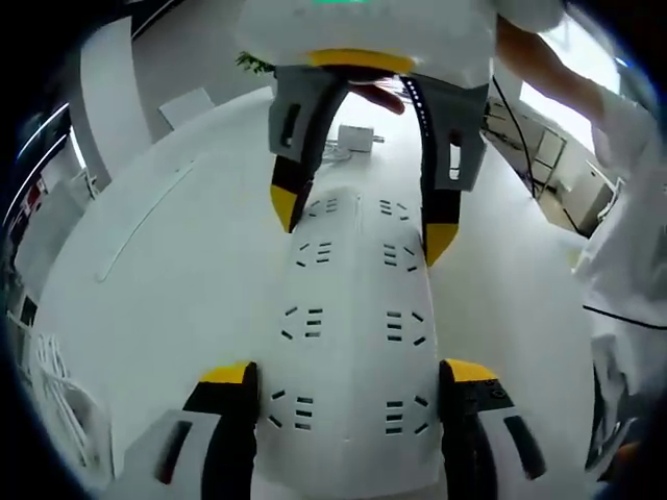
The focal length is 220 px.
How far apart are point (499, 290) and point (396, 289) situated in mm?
101

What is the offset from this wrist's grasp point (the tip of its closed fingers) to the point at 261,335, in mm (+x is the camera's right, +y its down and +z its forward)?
(-52, -3, 6)

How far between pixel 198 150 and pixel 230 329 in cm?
43.5

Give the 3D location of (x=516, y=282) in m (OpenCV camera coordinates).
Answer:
(0.151, 0.018, 0.149)

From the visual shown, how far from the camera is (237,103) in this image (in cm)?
72.2

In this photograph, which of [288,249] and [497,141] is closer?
[288,249]

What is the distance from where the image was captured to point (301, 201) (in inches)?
5.74

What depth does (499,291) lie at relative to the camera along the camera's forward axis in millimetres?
145

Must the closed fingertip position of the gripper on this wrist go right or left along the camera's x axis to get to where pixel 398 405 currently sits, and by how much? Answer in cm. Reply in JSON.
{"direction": "right", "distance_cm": 2.6}

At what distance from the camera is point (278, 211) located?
151 mm

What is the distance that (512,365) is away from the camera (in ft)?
0.357

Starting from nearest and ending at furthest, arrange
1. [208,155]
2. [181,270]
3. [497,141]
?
[181,270], [208,155], [497,141]

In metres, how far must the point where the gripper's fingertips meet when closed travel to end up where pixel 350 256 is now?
0.055

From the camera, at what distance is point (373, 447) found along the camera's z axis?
0.065 meters

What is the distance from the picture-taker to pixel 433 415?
7.7 cm

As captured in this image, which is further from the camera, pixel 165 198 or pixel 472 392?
pixel 165 198

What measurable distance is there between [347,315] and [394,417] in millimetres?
55

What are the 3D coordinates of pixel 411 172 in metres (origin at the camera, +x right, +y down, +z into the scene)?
(0.082, -0.111, 0.247)

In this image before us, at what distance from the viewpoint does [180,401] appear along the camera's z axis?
0.096m

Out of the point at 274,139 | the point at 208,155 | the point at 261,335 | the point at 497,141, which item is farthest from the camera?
the point at 497,141

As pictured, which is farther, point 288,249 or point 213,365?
point 288,249

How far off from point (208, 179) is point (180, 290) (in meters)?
0.190

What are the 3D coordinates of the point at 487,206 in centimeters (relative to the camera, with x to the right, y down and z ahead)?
(16.5, -6.5, 21.1)

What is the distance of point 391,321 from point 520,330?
0.377ft

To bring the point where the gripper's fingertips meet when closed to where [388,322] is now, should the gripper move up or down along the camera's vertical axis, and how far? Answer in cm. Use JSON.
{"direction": "up", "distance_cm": 2.0}

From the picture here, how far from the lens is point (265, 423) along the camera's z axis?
2.97 inches

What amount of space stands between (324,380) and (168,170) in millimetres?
488
